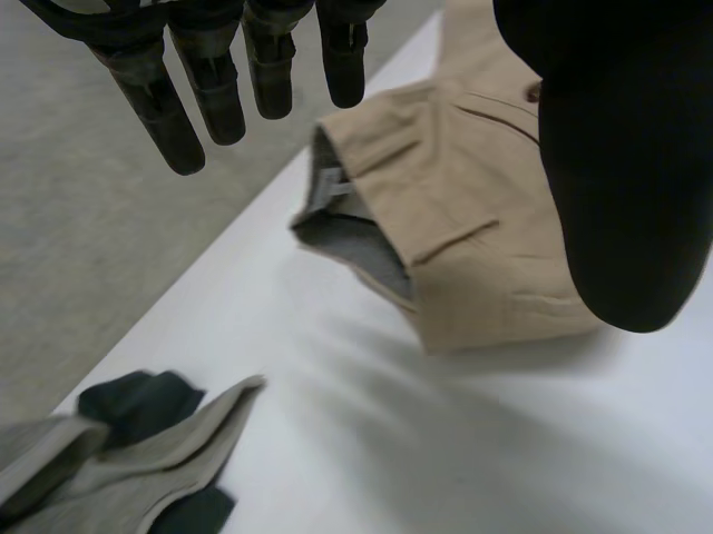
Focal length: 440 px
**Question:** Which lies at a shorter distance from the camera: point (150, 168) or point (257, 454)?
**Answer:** point (257, 454)

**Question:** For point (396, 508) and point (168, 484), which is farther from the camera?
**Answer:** point (168, 484)

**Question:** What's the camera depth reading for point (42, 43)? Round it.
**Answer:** 52 centimetres

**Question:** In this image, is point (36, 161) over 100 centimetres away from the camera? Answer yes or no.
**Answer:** no

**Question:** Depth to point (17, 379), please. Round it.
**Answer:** 56 centimetres

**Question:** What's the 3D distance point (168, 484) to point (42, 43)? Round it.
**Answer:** 54 centimetres

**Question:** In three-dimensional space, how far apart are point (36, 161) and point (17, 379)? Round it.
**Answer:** 28 centimetres

